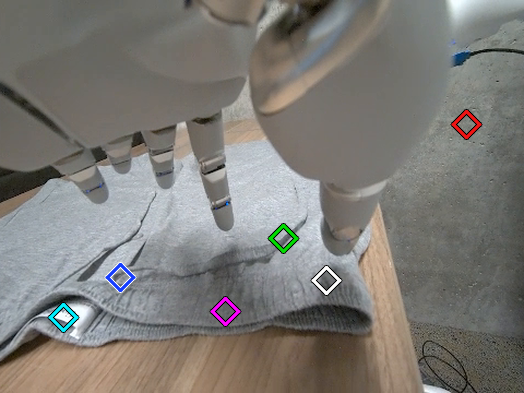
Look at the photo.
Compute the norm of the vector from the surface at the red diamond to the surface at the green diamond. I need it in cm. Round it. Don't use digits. one hundred two centimetres
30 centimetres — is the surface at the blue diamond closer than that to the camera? yes
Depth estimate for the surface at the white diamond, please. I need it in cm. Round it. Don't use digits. seventeen centimetres
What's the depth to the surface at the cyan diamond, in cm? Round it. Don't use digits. sixteen centimetres
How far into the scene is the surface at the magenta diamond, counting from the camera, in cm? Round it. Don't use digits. seventeen centimetres
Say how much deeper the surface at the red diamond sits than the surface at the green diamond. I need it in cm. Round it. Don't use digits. seventy centimetres
